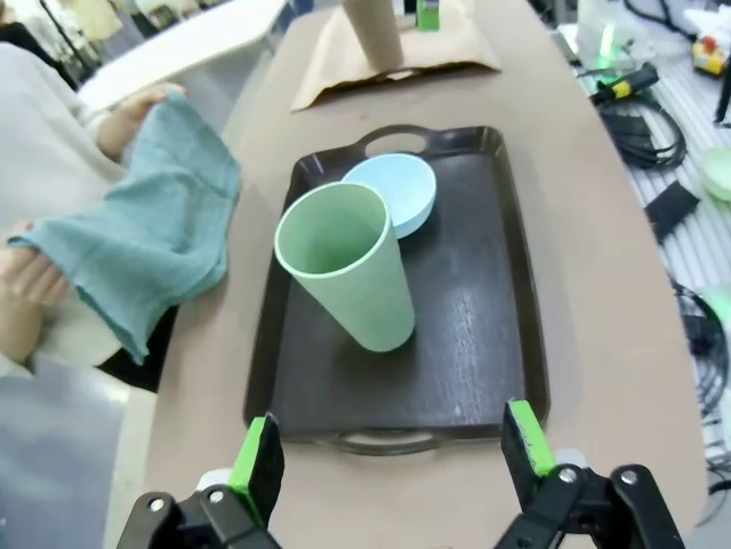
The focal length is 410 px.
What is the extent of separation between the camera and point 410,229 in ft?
1.417

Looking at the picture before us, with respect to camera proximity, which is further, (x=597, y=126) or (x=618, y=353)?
(x=597, y=126)

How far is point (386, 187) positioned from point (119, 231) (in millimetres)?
313

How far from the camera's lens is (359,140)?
0.600 metres

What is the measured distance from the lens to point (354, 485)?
34.6cm

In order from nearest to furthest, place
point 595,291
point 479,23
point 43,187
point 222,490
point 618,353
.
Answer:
point 222,490
point 618,353
point 595,291
point 43,187
point 479,23

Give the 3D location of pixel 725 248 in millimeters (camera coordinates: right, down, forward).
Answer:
(572, -50, 480)

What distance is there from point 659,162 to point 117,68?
2.026m

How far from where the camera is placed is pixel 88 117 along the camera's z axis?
0.561 meters

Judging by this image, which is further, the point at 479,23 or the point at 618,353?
the point at 479,23

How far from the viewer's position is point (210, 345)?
47.4 centimetres

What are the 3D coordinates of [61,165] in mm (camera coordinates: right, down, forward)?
(-445, -169, 478)

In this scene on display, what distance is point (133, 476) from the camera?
1.431 metres

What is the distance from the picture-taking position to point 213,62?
43.91 inches

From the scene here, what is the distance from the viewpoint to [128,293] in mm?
426

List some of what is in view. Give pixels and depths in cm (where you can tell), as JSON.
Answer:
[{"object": "pale green cup", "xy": [348, 270], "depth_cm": 26.8}, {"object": "dark tray", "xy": [480, 286], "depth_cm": 41.5}, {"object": "teal cloth", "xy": [150, 240], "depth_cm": 46.5}, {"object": "light blue bowl", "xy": [395, 192]}]

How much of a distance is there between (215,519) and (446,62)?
71.4cm

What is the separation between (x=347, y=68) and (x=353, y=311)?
58.2 centimetres
